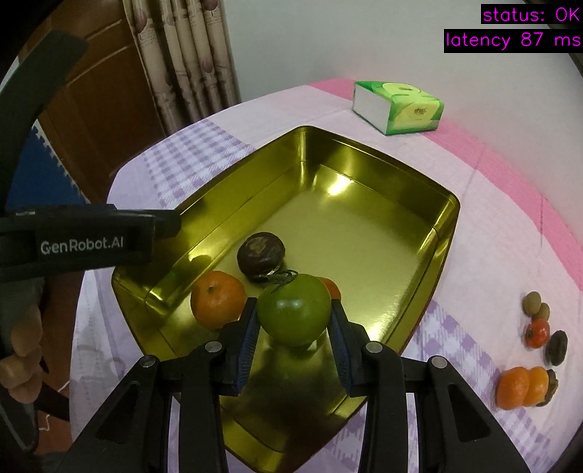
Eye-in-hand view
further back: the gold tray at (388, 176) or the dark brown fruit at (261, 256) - The gold tray.
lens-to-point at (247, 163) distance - 7.4 inches.
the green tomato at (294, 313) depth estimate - 3.8 inches.
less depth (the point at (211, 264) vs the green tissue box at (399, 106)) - The point at (211, 264).
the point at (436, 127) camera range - 11.8 inches.
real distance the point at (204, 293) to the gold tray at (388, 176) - 7.3 inches.
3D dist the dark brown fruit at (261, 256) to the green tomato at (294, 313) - 2.8 inches.
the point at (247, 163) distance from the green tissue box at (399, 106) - 9.2 inches.
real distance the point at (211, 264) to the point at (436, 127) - 16.4 inches.
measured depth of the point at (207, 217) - 7.3 inches.
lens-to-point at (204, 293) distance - 5.3 inches.
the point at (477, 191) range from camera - 8.7 inches.
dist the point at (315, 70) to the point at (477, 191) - 23.3 inches.
